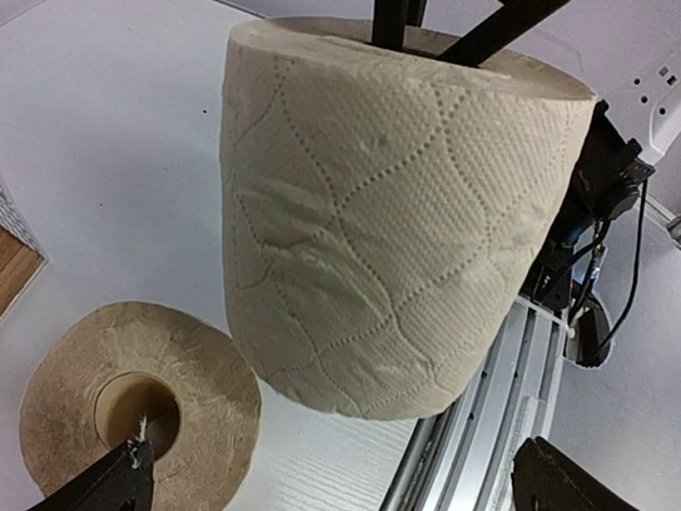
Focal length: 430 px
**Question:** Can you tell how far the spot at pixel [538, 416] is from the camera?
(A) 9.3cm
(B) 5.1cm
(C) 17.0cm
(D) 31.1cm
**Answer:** (D)

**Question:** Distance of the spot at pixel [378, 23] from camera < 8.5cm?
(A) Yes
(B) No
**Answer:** (B)

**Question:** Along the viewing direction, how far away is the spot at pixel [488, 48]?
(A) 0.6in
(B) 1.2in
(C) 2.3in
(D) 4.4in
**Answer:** (D)

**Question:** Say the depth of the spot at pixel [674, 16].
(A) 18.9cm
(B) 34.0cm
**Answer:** (B)

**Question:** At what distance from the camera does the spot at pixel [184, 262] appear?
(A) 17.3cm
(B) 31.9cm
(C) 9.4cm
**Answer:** (B)

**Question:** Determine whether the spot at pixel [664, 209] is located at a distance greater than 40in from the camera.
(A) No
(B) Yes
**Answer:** (A)

